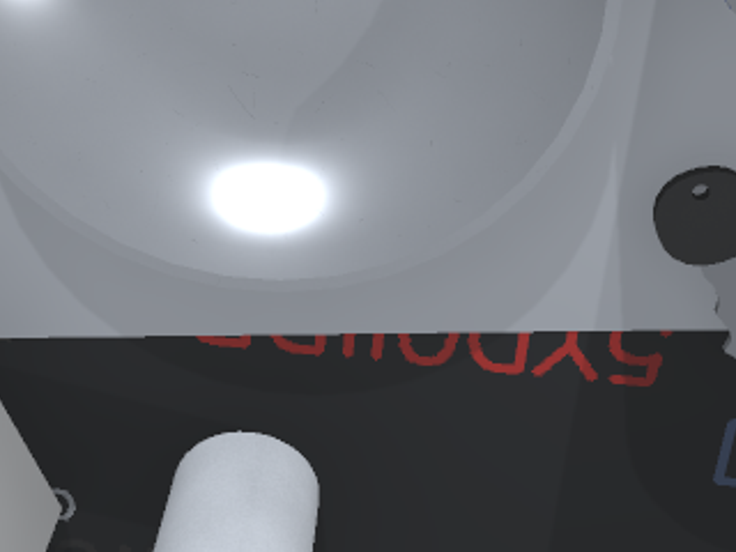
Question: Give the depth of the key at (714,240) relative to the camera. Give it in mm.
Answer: 314mm

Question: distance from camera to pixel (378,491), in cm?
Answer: 36.0cm

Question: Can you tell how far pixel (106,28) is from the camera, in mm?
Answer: 293mm

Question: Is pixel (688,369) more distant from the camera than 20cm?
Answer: yes

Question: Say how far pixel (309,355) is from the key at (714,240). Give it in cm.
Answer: 10.3cm

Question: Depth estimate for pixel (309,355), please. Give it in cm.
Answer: 34.0cm

